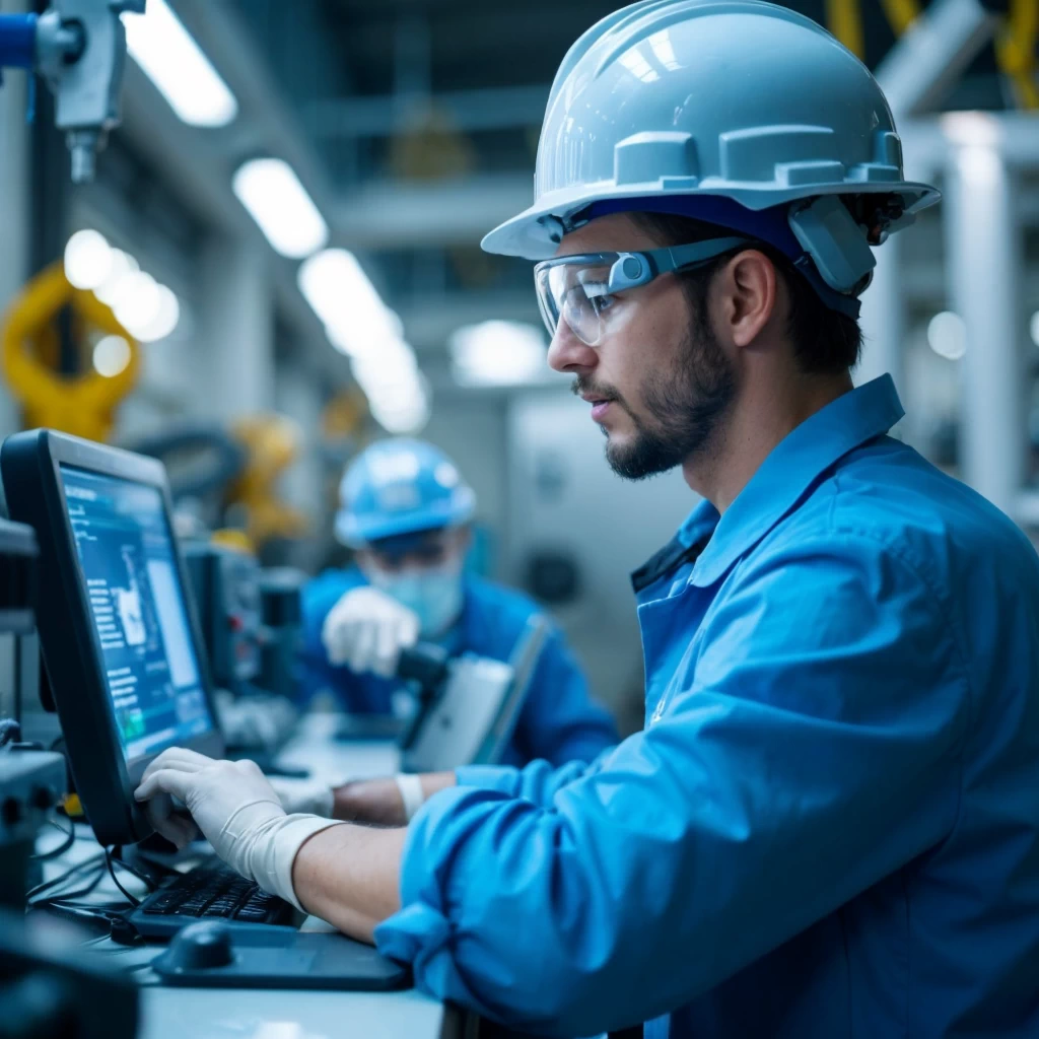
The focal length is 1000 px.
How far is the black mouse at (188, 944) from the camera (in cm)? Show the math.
Edges: (153, 963), (232, 957)
Real size ≈ 6.2 cm
Size in the image = √((232 − 153)² + (963 − 957)²) = 79 px
Depth = focal length × real size / size in the image = 1000 × 6.2 / 79 = 78.5 cm
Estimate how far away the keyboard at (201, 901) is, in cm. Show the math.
Edges: (128, 923), (290, 905)
Real size ≈ 15.4 cm
Size in the image = √((290 − 128)² + (923 − 905)²) = 163 px
Depth = focal length × real size / size in the image = 1000 × 15.4 / 163 = 94.5 cm
